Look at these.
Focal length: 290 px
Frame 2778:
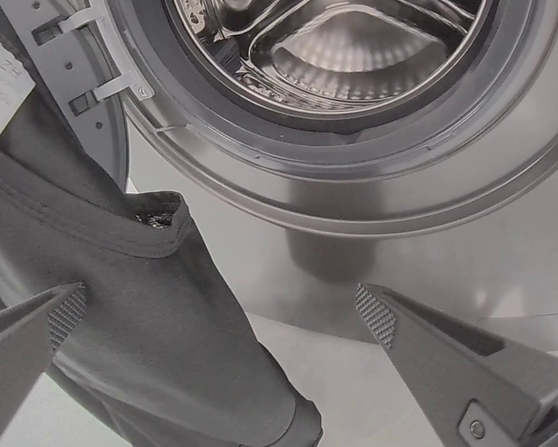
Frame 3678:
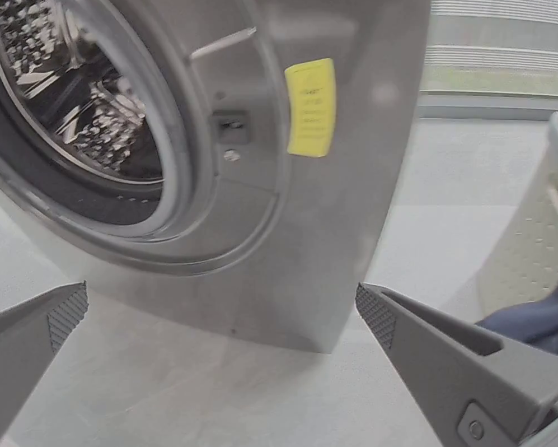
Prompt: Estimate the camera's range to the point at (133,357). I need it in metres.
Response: 0.521

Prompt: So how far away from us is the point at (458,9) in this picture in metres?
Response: 0.664

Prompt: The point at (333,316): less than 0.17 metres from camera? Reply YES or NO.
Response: NO.

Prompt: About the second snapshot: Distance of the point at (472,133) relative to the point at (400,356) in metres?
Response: 0.980

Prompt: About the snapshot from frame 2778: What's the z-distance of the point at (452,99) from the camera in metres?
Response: 0.167

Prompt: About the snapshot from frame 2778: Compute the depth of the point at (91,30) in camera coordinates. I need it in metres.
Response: 0.200

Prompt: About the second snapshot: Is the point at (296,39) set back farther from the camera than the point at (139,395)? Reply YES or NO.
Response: NO.

